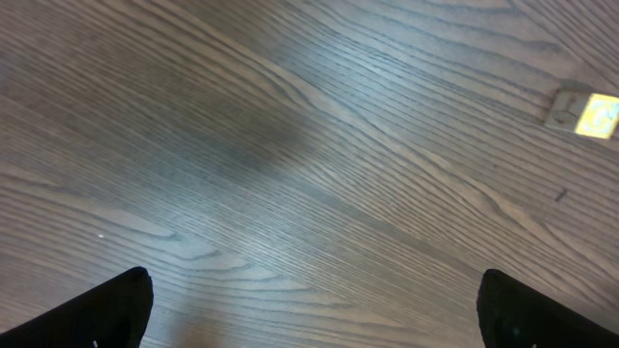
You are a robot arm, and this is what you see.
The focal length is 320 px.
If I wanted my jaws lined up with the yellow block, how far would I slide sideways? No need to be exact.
right by 22 centimeters

